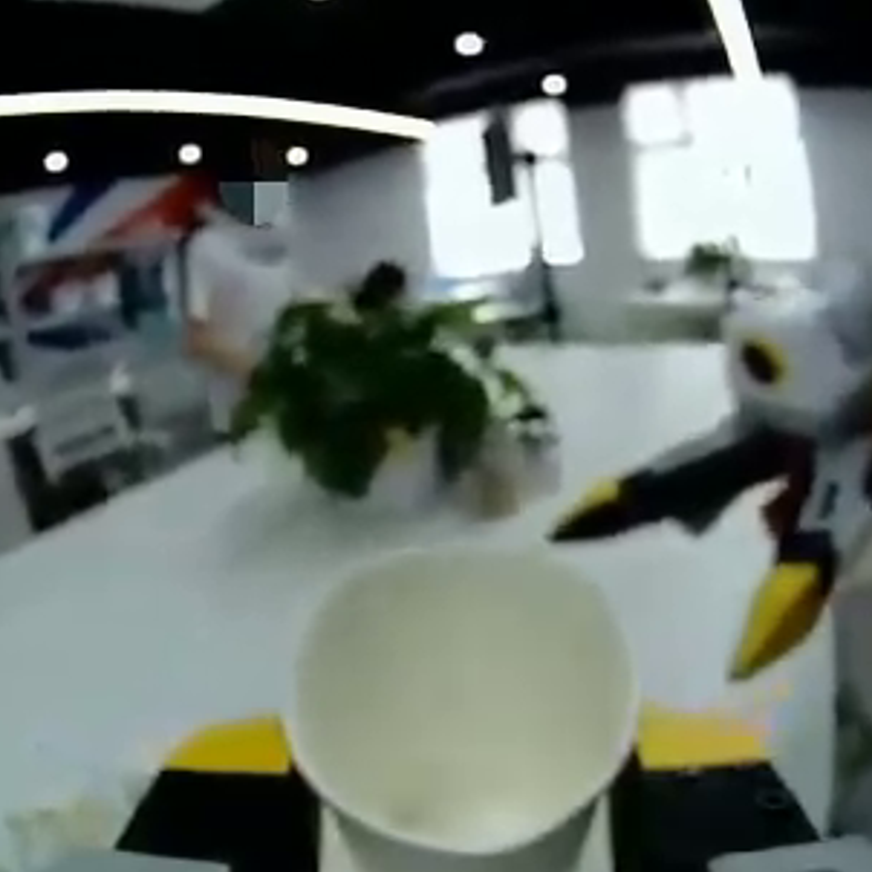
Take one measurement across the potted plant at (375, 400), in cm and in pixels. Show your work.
Real size ≈ 39.3 cm
Endpoints: (244, 397), (539, 404)
Apparent size = √((539 - 244)² + (404 - 397)²) = 295 px
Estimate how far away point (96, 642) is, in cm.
59.2
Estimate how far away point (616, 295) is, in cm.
545.8
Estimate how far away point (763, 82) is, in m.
4.100
